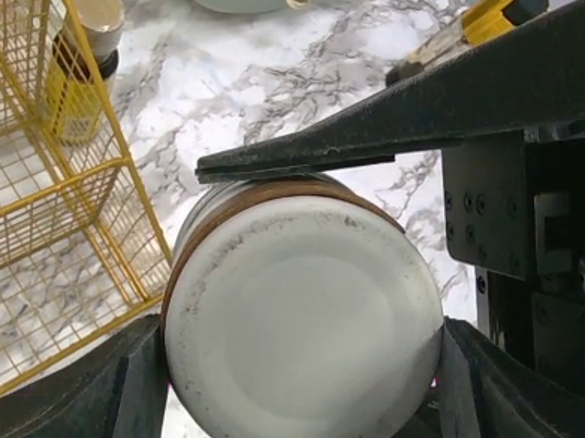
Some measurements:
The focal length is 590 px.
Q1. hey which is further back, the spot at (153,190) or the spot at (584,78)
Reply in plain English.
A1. It would be the spot at (153,190).

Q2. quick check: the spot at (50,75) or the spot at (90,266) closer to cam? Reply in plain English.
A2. The closer one is the spot at (50,75).

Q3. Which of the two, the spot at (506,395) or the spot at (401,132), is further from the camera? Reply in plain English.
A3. The spot at (401,132) is the more distant one.

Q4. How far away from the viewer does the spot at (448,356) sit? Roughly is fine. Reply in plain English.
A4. Roughly 126 millimetres from the viewpoint.

